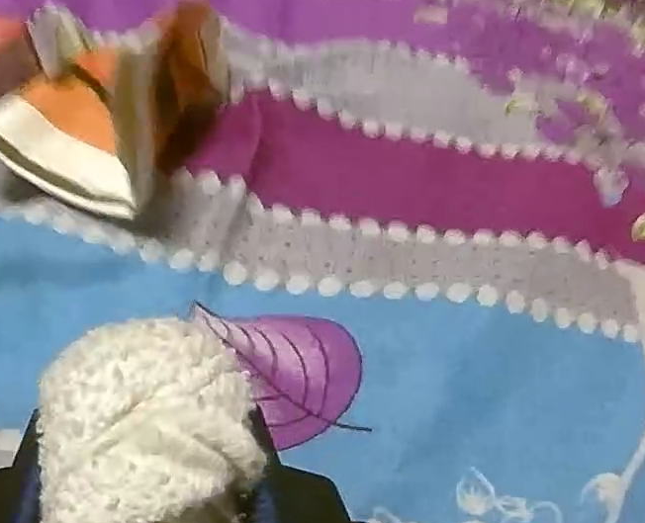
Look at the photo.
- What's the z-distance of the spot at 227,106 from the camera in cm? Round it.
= 21
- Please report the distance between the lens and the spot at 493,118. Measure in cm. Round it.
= 23
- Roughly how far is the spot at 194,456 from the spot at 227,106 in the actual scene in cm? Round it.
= 15
